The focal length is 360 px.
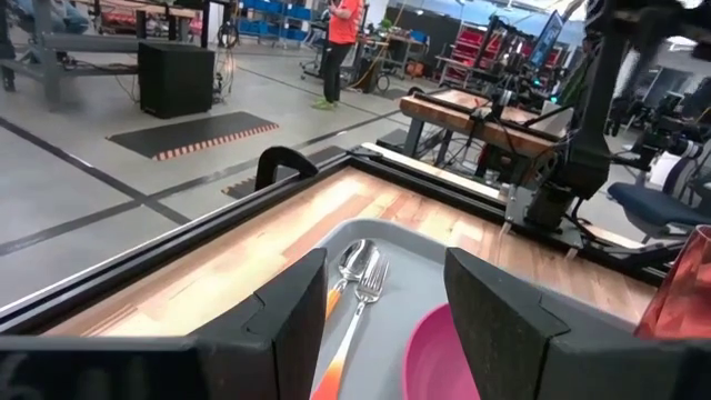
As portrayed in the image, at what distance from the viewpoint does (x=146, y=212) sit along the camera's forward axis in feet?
6.016

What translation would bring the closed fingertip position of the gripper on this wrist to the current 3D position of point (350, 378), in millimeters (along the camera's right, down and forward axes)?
(-16, 122, 180)

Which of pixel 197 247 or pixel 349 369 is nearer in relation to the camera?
pixel 349 369

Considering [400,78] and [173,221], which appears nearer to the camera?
[173,221]

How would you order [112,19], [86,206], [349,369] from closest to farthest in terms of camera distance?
[349,369], [86,206], [112,19]

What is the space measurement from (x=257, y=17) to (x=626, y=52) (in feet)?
18.359

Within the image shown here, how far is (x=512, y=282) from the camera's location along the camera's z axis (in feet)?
0.264

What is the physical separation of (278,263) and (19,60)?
3.585 meters

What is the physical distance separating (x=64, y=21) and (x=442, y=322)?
375.0 cm

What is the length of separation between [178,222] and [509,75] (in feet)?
5.667

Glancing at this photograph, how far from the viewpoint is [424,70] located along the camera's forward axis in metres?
5.179

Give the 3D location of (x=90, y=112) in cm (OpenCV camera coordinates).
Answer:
(-208.5, -70.3, 277.4)

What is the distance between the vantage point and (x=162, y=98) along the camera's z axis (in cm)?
292.6

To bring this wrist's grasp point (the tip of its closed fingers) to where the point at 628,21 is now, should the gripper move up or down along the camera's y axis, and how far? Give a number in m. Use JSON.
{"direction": "up", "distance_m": 0.216}

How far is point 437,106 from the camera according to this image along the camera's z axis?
5.415 feet

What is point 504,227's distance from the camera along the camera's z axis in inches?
23.58

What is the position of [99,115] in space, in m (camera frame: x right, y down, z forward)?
(-2.013, -0.685, 2.772)

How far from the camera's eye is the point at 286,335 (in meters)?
0.063

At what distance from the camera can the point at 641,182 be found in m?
2.342

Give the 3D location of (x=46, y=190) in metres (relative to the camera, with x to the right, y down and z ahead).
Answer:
(-1.575, -0.062, 1.796)

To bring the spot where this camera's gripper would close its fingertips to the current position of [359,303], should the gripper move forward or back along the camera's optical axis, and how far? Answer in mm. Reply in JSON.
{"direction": "forward", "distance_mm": 251}

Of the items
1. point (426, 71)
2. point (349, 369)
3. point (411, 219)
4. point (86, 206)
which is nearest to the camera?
point (349, 369)

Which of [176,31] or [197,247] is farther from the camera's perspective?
[176,31]

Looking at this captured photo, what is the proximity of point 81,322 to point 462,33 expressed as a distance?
5.371 metres

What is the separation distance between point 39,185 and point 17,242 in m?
0.519

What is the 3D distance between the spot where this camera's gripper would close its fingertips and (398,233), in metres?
0.376

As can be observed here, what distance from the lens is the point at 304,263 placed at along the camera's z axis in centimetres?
9.1
